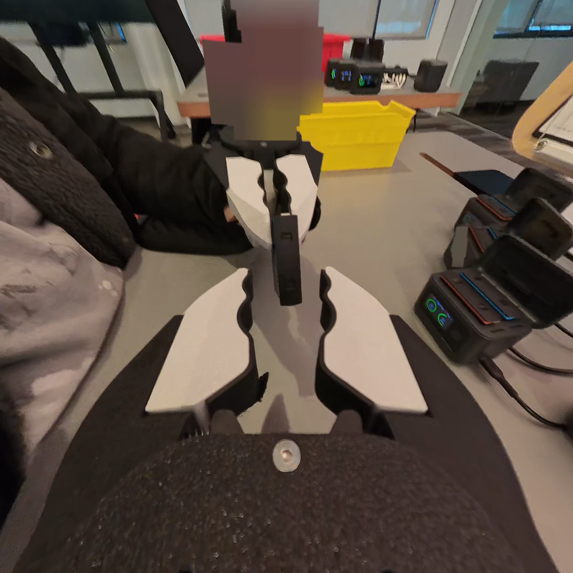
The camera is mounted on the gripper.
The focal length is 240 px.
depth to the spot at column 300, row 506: 4.3 cm
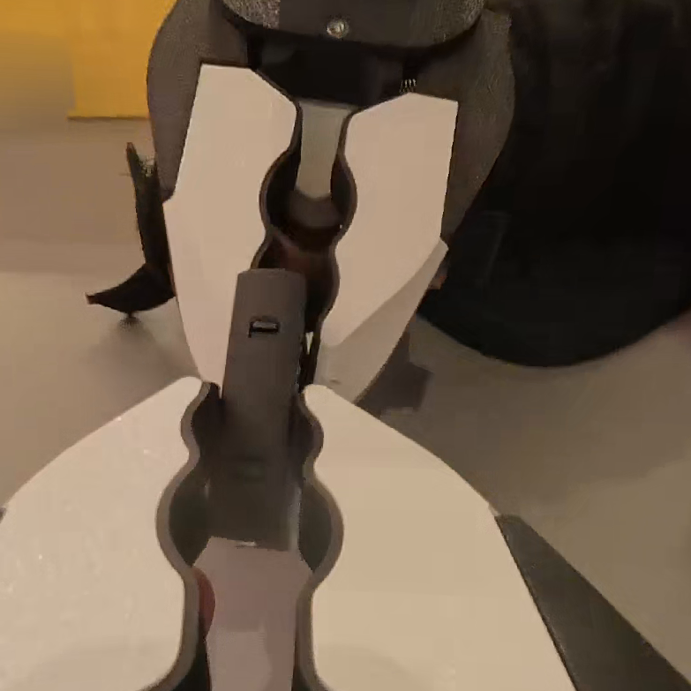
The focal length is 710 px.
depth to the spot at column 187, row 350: 30.0 cm
